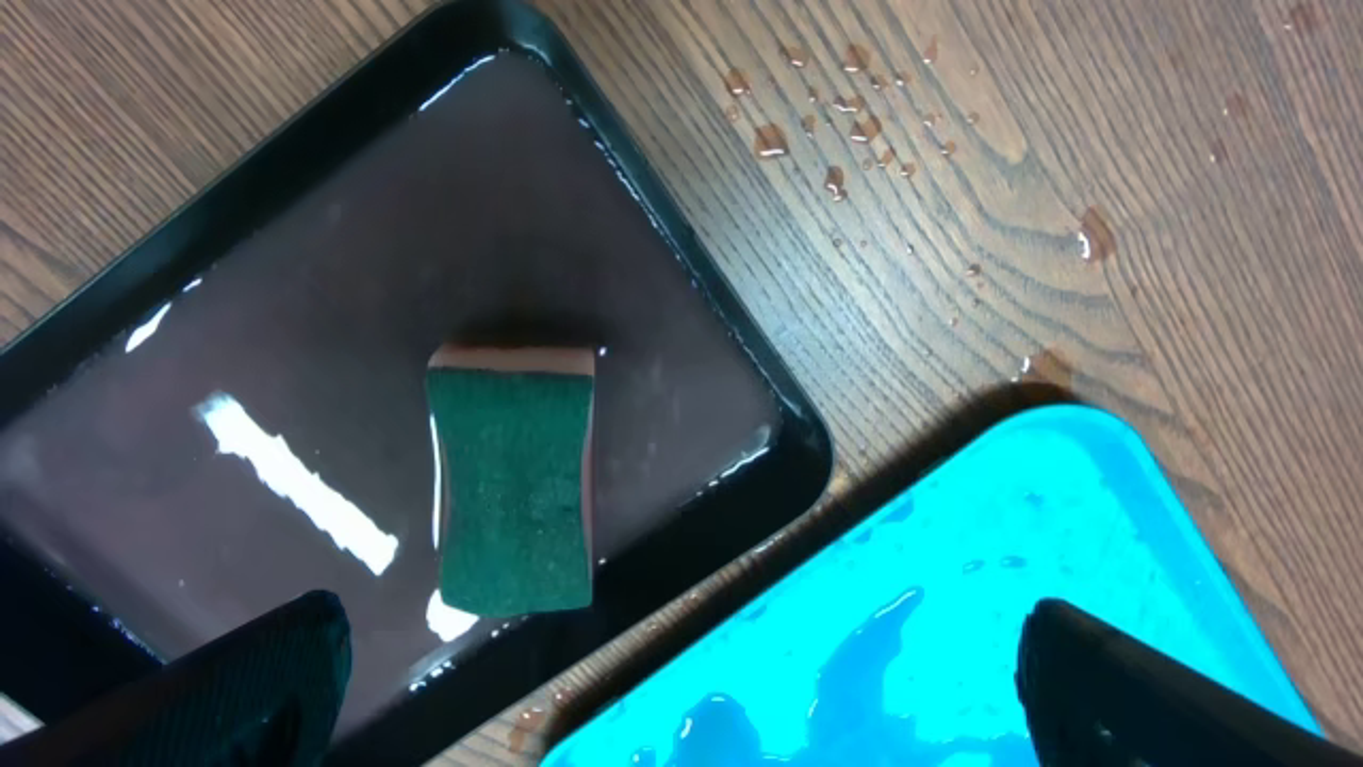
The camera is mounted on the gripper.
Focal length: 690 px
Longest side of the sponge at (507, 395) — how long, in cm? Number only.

9.2

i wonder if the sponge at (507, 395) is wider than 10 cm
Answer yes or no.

no

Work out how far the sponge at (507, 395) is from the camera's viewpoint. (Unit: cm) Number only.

22.2

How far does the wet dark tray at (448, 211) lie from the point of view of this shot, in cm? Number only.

23.3

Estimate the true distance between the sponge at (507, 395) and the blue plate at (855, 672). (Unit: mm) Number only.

198

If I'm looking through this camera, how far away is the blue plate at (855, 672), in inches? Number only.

12.0

